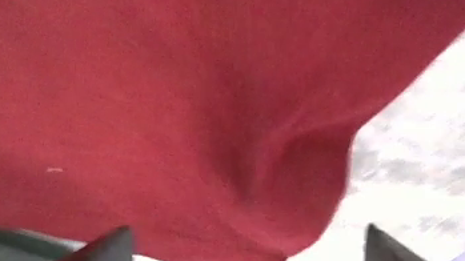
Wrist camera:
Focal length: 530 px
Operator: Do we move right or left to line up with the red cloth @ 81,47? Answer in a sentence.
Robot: Relative to the end effector, the red cloth @ 81,47 falls on the left.
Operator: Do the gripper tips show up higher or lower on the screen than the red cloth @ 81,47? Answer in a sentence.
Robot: In the image, the gripper tips appear lower than the red cloth @ 81,47.
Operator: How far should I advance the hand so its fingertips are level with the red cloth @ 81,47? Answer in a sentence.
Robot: The forward offset of the red cloth @ 81,47 from the gripper's fingertips along the gripper's pointing direction is 0.048m.
